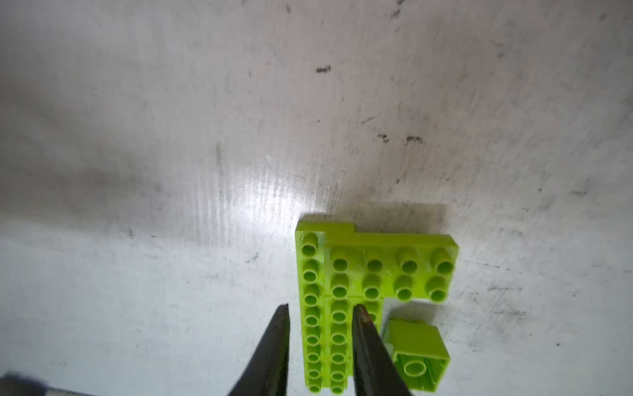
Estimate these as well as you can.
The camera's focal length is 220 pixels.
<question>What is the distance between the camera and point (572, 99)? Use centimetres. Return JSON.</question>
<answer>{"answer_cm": 10.3}</answer>
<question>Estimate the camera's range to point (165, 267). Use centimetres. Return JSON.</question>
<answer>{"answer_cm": 14.1}</answer>
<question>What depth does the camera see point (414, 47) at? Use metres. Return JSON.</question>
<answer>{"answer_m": 0.097}</answer>
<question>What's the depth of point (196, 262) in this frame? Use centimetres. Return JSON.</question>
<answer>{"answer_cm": 13.9}</answer>
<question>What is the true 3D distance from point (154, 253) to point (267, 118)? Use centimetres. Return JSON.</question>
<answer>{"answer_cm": 10.8}</answer>
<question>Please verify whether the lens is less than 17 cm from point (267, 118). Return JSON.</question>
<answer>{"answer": true}</answer>
